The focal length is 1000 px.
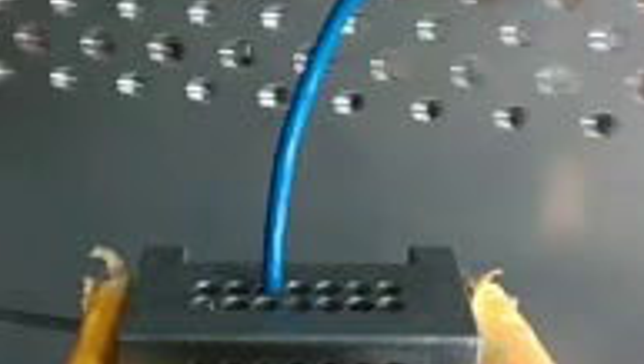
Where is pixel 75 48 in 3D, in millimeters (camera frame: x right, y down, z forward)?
(-67, -36, 269)

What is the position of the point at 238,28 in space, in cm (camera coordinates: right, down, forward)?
(-2.1, -3.9, 25.7)

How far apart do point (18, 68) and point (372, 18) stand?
10.0 centimetres

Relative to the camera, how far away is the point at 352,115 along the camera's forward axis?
0.25 metres

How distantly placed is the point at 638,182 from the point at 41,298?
6.41 inches

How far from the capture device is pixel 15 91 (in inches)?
10.84

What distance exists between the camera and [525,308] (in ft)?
0.82

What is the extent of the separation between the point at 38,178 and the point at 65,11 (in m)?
0.05

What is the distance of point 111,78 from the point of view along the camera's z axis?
0.879 feet

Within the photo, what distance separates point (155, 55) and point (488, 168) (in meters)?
0.09

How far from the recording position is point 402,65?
0.815ft

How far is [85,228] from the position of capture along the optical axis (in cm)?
27.5

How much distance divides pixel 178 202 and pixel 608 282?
11.1cm

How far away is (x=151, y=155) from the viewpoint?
26.8 centimetres

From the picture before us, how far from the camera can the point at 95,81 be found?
269 millimetres

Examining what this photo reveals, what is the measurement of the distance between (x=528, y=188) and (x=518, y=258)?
0.02 m

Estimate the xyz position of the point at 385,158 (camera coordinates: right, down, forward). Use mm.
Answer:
(16, -6, 252)

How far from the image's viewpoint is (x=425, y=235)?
252 mm
